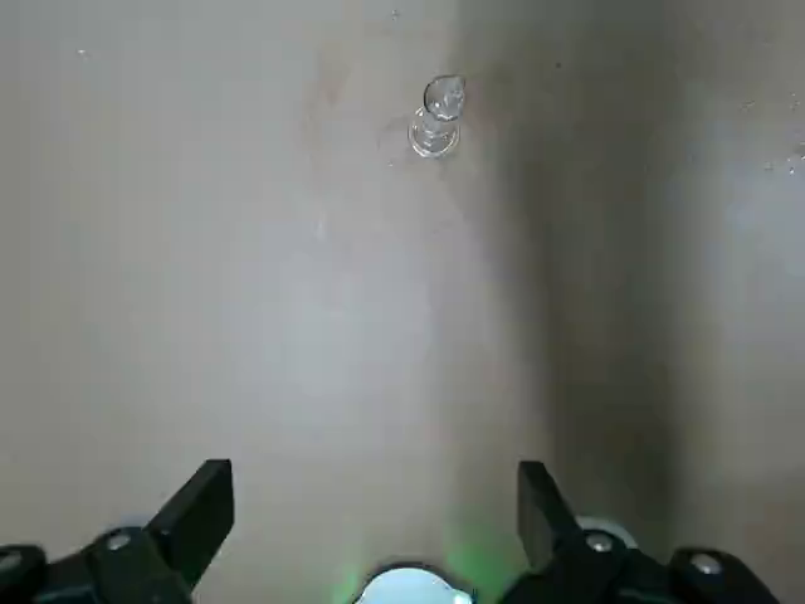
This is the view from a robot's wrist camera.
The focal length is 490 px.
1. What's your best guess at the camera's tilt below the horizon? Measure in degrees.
76
